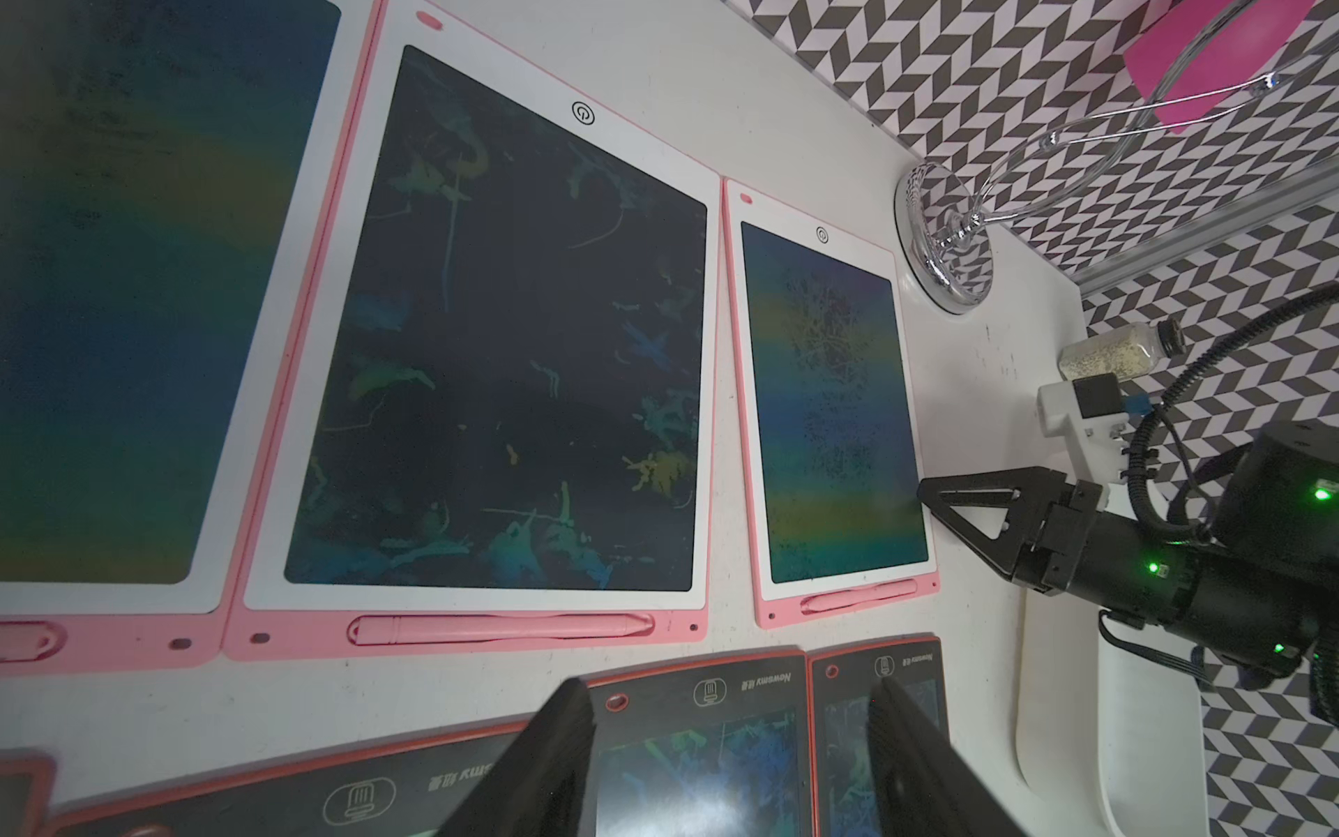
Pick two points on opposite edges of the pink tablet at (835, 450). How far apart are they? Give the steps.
Physical size ≈ 28.9 cm
Edges: (817, 220), (848, 612)
Size in pixels = √((848 - 817)² + (612 - 220)²) = 393 px
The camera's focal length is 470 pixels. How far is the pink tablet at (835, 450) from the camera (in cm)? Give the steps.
Depth = focal length · physical size / size in pixels = 470 · 28.9 / 393 = 34.6 cm
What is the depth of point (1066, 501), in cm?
29.4
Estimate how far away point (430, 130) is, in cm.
23.0
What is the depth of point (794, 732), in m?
0.28
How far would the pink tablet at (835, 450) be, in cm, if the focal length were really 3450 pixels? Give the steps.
Depth = focal length · physical size / size in pixels = 3450 · 28.9 / 393 = 253.7 cm
